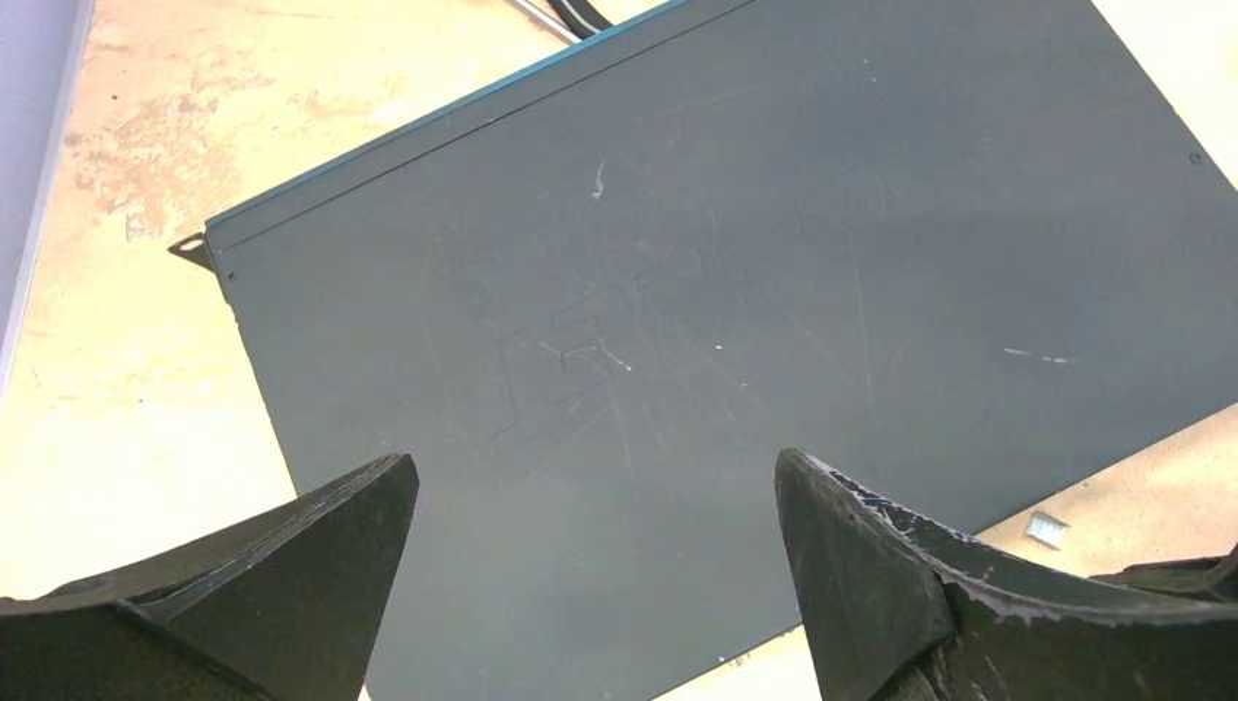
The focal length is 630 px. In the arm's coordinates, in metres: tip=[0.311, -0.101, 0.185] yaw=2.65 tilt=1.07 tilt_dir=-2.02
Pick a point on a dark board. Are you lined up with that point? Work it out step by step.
Dark board: pixel (827, 227)
Where the gripper would land, going straight down: (628, 483)
Gap right in the picture ≈ 0.091 m
Gap up in the picture ≈ 0.116 m
Picture right, in the arm's axes = (cos(yaw), sin(yaw)) = (cos(2.65), sin(2.65)) = (-0.882, 0.472)
Picture up, in the arm's axes = (-sin(yaw), cos(yaw)) = (-0.472, -0.882)
Move = gap right × picture right + gap up × picture up = 0.091 × (-0.882, 0.472) + 0.116 × (-0.472, -0.882) = (-0.135, -0.059) m
New position = tip + move = (0.311, -0.101) + (-0.135, -0.059) = (0.176, -0.160) m
Length of the move = √((-0.135)² + (-0.059)²) = 0.147 m
Lined up (within 0.02 m)? 0.147 ≥ 0.02, so no
